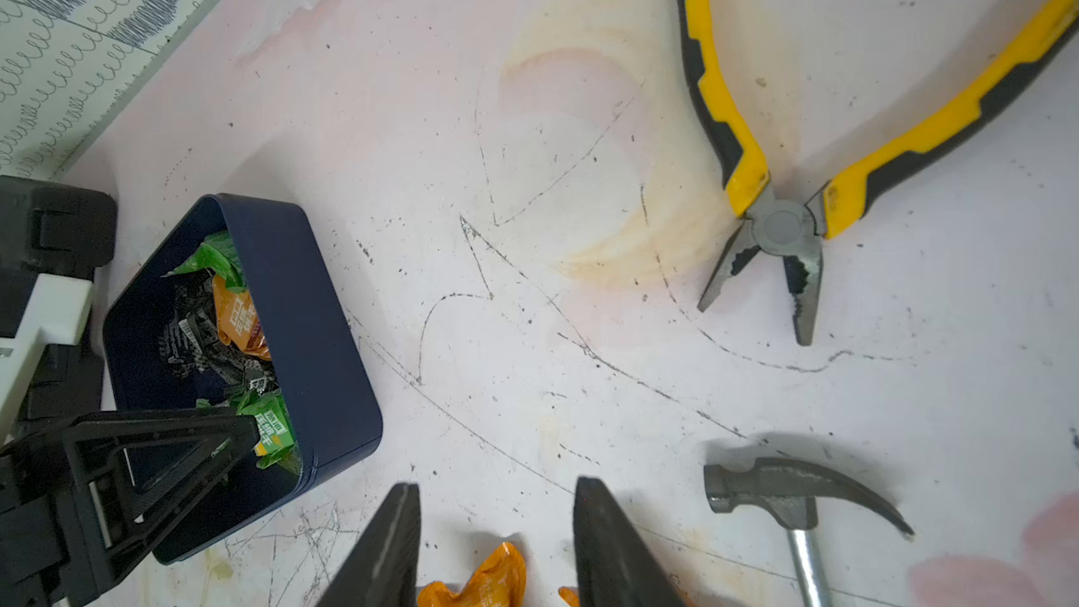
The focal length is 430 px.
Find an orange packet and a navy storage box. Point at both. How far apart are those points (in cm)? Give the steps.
Orange packet: at (241, 330), depth: about 27.4 cm
Navy storage box: at (322, 375), depth: about 25.8 cm
Offset in the image plane: about 6.2 cm
Depth offset = 27.4 - 25.8 = 1.6 cm
Distance = sqrt(offset in the image plane^2 + depth offset^2) = sqrt(6.2^2 + 1.6^2) = 6.4 cm
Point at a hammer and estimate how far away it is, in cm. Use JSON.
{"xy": [784, 484], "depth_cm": 16.8}
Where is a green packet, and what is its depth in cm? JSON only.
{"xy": [215, 257], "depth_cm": 27.8}
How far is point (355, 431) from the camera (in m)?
0.26
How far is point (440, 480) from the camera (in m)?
0.26
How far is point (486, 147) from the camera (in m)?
0.25
